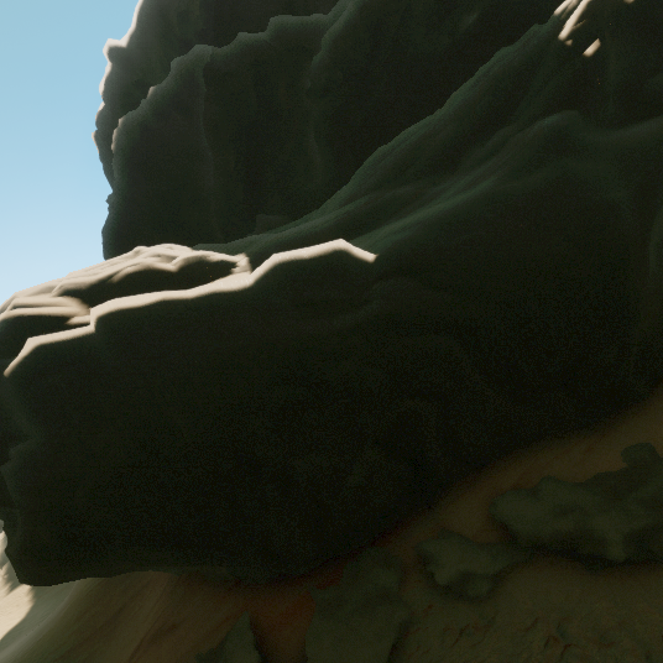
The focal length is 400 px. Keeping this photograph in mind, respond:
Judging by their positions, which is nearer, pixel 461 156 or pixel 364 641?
pixel 364 641

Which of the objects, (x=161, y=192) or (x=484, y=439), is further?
(x=161, y=192)

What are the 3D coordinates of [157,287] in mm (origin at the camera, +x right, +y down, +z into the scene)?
(-4398, -1089, 10425)

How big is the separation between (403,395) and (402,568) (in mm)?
4101

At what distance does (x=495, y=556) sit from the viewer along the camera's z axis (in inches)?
319

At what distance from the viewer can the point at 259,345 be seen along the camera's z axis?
8.06 m

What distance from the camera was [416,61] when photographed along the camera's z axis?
65.7 feet

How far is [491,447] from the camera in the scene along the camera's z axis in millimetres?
9558

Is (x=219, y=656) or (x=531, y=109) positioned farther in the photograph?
(x=531, y=109)

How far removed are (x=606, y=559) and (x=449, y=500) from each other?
3.76 meters

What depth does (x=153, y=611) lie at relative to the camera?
38.4 feet

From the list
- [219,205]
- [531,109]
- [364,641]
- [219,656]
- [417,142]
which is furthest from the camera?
[219,205]

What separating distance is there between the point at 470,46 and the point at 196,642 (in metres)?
24.0

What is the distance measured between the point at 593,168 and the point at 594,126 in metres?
2.97

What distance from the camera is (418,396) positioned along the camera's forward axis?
972 centimetres

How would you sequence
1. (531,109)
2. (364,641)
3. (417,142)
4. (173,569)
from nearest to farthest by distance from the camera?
(364,641) → (531,109) → (173,569) → (417,142)

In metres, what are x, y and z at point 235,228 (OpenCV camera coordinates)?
(-5.99, -6.46, 25.77)

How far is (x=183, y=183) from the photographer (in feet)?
86.4

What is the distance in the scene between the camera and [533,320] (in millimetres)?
7984

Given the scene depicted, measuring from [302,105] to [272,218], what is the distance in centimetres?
821

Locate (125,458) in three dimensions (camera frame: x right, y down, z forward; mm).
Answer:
(-4102, 2558, 8059)

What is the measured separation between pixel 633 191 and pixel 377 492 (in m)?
8.33

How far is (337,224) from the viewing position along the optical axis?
37.5 ft
